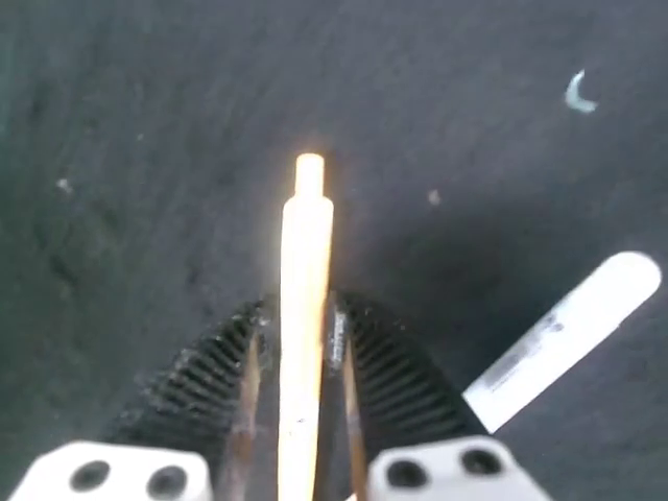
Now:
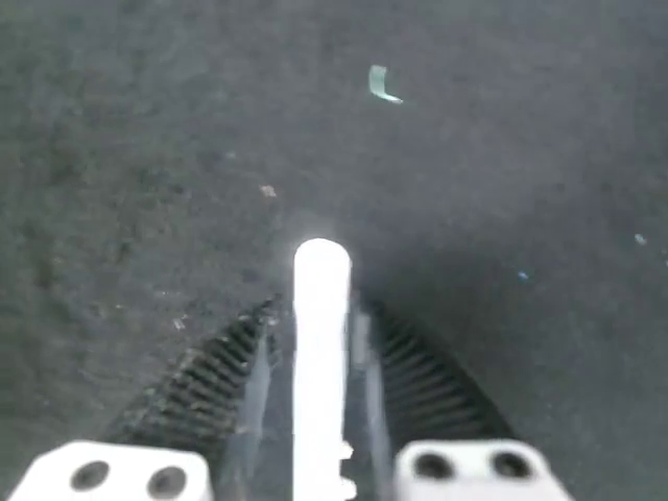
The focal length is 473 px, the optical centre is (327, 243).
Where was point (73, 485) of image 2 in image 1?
on the gripper
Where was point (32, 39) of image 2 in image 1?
[221, 29]
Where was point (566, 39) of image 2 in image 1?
out of view
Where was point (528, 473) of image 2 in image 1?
on the gripper
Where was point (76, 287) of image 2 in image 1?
[234, 280]
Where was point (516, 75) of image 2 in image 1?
out of view
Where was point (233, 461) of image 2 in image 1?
on the gripper
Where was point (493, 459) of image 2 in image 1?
on the gripper
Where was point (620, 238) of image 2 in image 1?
out of view
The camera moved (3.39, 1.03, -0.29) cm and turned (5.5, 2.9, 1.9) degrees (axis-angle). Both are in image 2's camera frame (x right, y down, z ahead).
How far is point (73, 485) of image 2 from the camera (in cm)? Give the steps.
In image 1: it moves with the camera, so can't triangulate
Estimated depth ≈ 7.2 cm
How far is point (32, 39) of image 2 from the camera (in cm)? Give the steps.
In image 1: (221, 29)
Lens distortion: small
Corrected for the turn = (221, 29) rotated by (-5.5, -2.9, -1.9) degrees = (194, 83)
Parallax in x = 194 - 32 = 162 px
Pixels from centre = 194 - 327 = -133 px
Depth = (focal length * move right - pixels from centre * move ahead) / parallax = (473 * 3.39 - (-133) * (-0.29)) / 162 = (1603.47 - 38.57) / 162 = 1564.9 / 162 = 9.7 cm
